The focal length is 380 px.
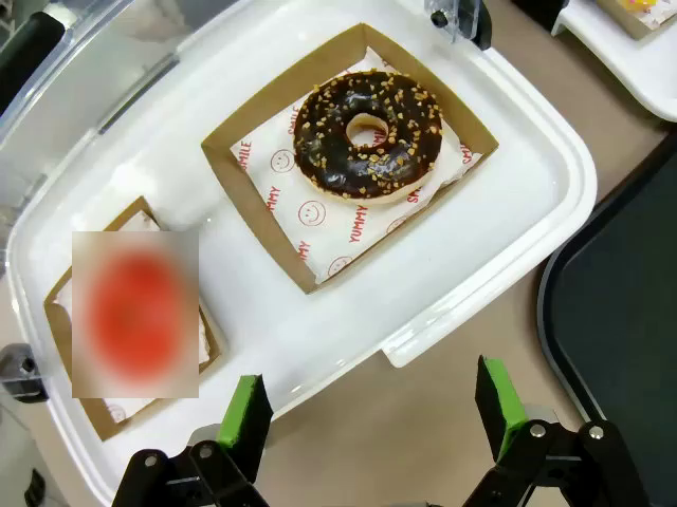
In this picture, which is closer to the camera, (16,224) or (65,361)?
(65,361)

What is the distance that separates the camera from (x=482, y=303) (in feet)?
0.669

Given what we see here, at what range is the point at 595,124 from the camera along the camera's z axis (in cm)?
22.4

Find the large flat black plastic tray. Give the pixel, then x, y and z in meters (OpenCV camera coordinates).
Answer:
(624, 317), at (0.192, 0.039, 0.205)

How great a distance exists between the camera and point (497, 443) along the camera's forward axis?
0.323 feet

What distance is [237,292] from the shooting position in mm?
254

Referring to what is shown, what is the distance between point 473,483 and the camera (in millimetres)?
212

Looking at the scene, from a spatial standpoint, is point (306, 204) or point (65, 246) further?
point (65, 246)

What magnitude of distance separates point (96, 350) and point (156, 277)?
0.078 metres

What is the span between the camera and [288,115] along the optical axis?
25.7 centimetres

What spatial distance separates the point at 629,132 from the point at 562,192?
0.307ft

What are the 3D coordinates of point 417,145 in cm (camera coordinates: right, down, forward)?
(4.5, -6.5, 20.8)

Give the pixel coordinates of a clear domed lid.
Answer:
(74, 100)

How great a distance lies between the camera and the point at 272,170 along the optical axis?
257mm

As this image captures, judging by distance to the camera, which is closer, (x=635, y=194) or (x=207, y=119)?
(x=635, y=194)

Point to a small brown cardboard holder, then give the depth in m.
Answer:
(106, 417), 0.248 m

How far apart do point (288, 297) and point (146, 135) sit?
0.194 m

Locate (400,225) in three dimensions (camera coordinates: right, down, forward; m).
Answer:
(0.036, -0.020, 0.223)

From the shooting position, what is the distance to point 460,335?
0.227 meters

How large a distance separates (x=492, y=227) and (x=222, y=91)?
0.755 ft
